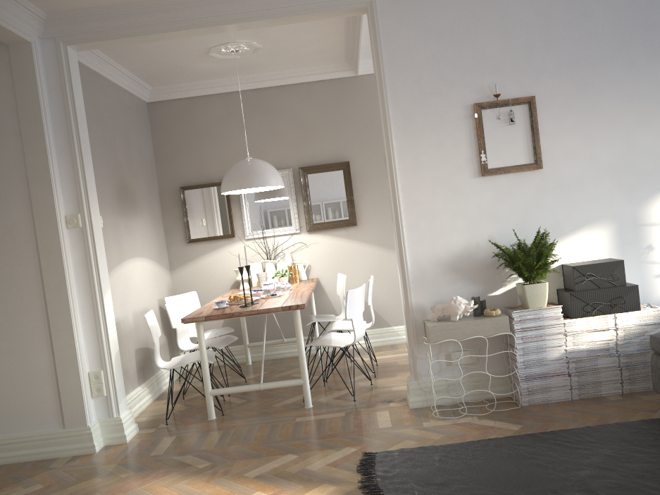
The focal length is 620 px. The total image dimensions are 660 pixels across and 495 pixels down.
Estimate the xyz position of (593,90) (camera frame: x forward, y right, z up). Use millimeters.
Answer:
(3990, 1692, 1006)

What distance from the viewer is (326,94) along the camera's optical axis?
6.15m

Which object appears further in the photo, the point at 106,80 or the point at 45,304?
the point at 106,80

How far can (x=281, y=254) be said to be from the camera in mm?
6219

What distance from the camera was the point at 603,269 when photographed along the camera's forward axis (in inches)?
151

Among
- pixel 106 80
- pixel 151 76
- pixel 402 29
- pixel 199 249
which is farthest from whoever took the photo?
pixel 199 249

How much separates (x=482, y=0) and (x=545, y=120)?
866 mm

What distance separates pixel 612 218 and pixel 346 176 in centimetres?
276

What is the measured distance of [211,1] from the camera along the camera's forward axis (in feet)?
13.0

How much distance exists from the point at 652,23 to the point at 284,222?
3565mm

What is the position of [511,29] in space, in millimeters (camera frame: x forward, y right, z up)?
(3988, 1158, 1390)

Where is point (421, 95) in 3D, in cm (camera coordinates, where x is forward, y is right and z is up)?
(402, 59, 98)

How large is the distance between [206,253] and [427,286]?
2870mm

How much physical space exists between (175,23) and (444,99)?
5.90 ft

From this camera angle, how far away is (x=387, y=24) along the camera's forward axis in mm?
4007

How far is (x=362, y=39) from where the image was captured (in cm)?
534

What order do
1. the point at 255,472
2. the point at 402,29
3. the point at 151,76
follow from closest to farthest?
the point at 255,472 → the point at 402,29 → the point at 151,76

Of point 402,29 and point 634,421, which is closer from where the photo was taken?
point 634,421

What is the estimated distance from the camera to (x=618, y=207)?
4016mm

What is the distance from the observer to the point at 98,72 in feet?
16.3

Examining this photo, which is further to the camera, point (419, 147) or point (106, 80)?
point (106, 80)

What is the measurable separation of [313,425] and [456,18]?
2753 millimetres

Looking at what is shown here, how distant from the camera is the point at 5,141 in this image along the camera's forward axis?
3971mm
